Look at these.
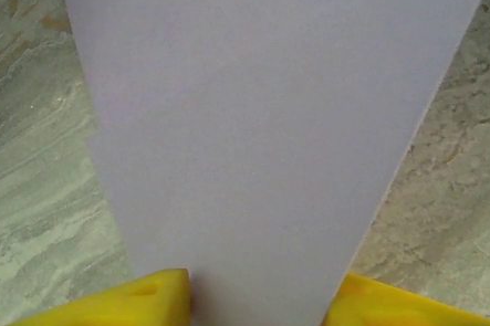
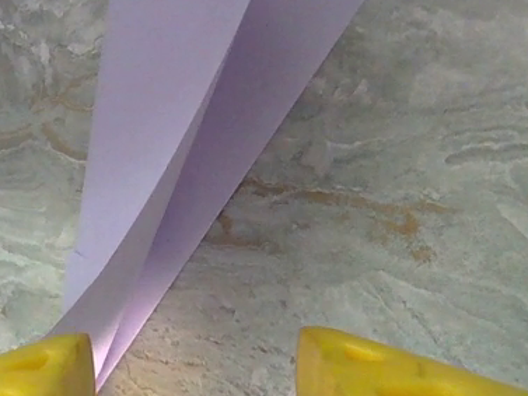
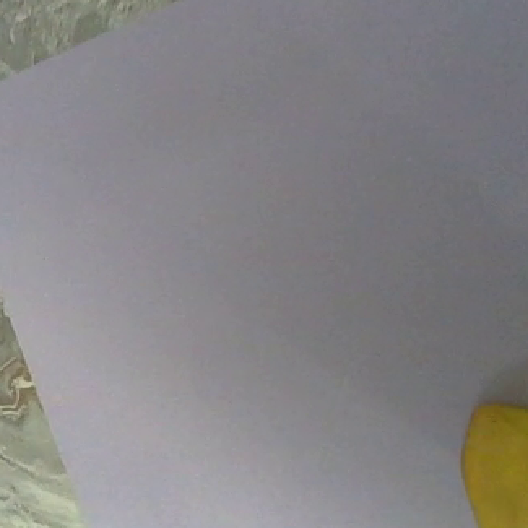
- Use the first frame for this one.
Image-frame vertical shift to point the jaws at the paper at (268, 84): up
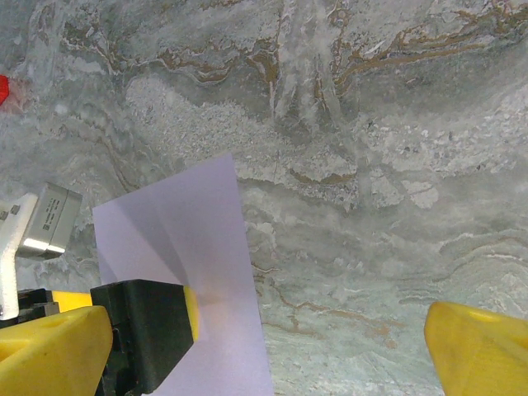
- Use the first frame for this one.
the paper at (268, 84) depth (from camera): 4.1 inches
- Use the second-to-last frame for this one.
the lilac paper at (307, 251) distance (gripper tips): 1.4 inches
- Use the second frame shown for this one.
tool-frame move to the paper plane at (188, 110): left: 0.0 inches, up: 0.5 inches and forward: 3.3 inches
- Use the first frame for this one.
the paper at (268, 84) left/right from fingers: right: 0.2 inches
